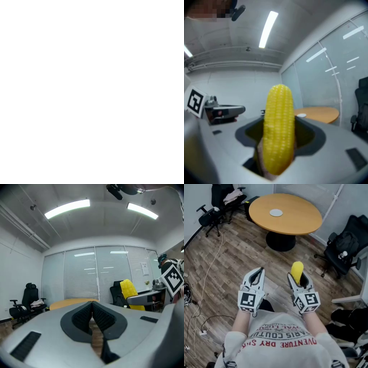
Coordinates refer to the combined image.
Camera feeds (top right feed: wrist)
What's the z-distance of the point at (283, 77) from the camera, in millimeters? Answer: 2723 millimeters
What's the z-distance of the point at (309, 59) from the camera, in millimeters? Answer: 1273 millimeters
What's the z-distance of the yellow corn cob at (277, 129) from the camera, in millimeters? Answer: 78 millimeters
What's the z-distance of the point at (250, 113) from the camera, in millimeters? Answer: 2235 millimeters
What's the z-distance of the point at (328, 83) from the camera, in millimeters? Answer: 913 millimeters
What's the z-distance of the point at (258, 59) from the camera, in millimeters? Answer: 2643 millimeters
